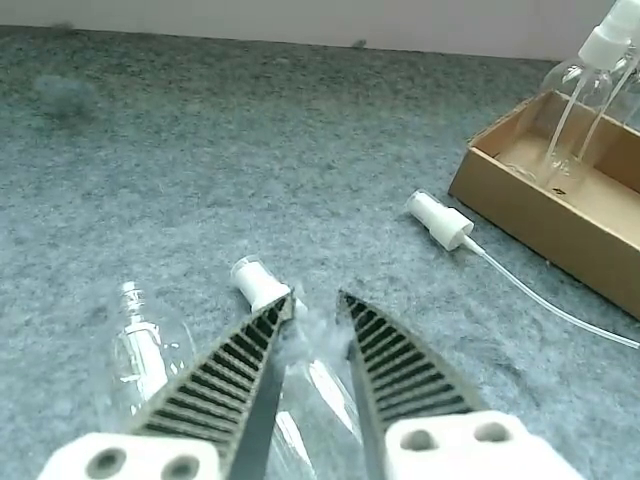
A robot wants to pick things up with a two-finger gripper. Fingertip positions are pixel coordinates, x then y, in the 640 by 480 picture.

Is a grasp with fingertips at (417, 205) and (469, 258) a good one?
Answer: No

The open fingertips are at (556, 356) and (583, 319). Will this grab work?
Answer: No

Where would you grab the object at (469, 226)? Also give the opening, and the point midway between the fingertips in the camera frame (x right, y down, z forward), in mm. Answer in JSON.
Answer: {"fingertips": [[421, 262], [467, 215]], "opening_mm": 63, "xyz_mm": [80, -1, 286]}

